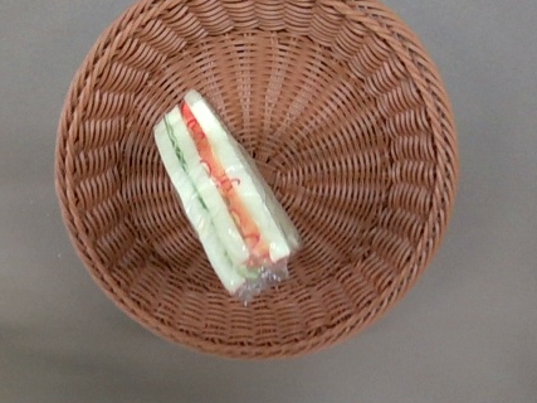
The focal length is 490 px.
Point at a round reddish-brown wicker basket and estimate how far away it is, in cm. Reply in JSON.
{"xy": [385, 140], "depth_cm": 38.1}
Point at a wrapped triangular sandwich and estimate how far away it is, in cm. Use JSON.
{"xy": [224, 197], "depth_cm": 31.8}
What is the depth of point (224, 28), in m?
0.349
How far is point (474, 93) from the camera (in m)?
0.379
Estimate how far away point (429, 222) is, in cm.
35.9
